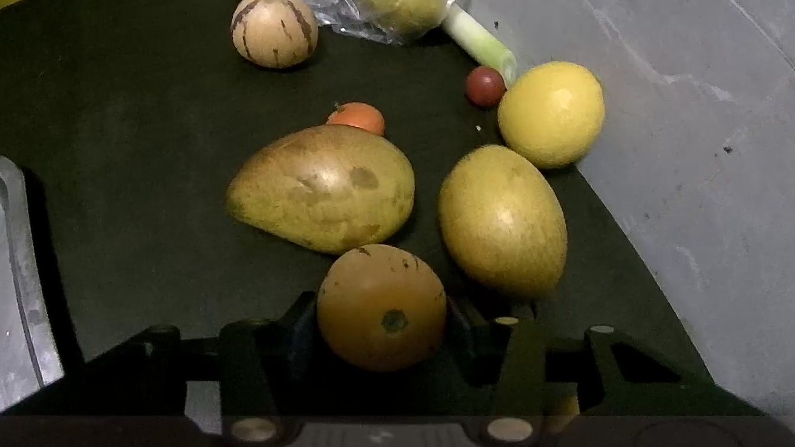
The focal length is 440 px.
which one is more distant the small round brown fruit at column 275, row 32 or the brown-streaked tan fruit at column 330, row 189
the small round brown fruit
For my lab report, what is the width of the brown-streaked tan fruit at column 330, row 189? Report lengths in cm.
6.6 cm
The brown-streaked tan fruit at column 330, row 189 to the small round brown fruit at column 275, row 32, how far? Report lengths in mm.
116 mm
